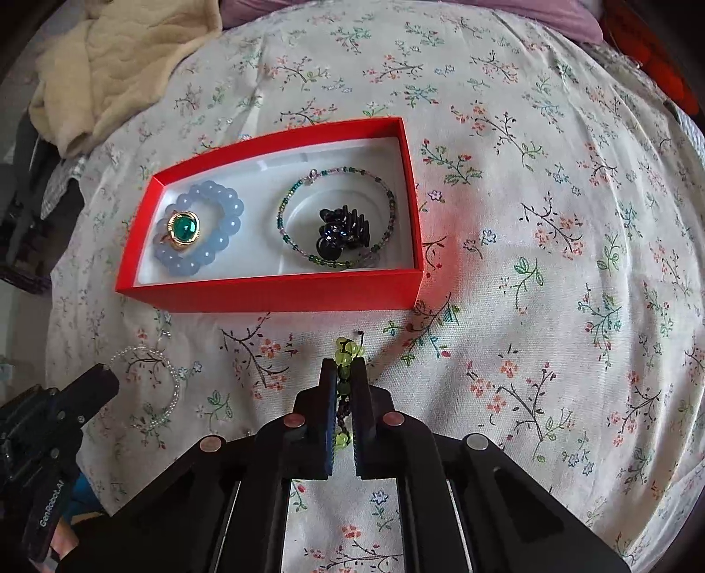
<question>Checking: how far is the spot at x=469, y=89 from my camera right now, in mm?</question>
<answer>177</answer>
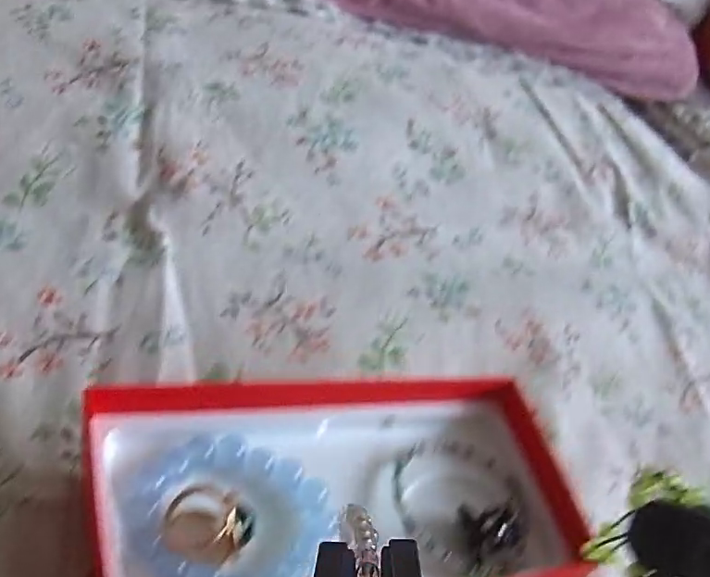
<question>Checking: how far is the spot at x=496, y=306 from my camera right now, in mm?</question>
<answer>401</answer>
